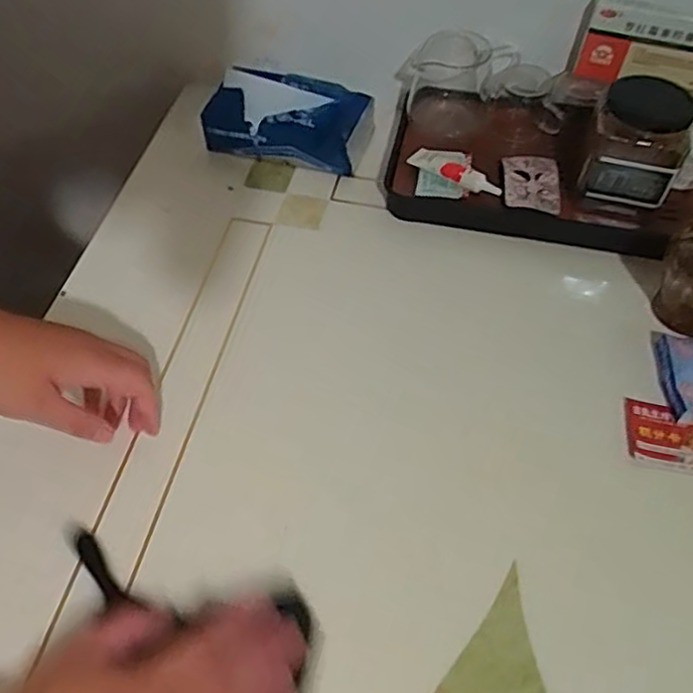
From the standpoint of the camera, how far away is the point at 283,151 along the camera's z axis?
64.4cm

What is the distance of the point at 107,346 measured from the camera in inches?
17.96

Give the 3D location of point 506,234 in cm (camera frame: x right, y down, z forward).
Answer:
(15.3, -10.7, 62.2)

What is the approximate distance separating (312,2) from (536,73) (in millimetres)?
231

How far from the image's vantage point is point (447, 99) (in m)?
0.685

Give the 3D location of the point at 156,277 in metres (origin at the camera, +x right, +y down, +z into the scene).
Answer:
(-0.169, -0.061, 0.575)

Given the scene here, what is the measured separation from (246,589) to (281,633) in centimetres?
3.6

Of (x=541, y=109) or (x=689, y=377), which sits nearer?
(x=689, y=377)

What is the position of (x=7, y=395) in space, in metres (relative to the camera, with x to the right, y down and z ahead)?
(-0.211, 0.030, 0.406)

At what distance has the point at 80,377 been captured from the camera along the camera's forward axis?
42.8 cm

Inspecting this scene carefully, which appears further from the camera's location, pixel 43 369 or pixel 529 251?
pixel 529 251

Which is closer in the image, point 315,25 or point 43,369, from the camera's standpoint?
point 43,369

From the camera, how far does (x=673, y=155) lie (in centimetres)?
53.3

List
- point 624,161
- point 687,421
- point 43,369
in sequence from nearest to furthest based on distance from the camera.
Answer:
point 43,369 < point 687,421 < point 624,161

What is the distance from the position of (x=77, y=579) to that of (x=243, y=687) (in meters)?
0.133

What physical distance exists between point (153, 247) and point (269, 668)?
1.200ft

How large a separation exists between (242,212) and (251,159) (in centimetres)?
7.2

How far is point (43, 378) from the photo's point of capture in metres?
0.411

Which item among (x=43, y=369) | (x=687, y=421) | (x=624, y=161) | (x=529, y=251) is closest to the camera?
(x=43, y=369)

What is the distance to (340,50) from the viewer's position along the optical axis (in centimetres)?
65.9

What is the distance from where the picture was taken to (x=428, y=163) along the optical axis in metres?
0.620

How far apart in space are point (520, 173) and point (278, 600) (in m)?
0.428

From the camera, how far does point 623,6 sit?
0.564 m
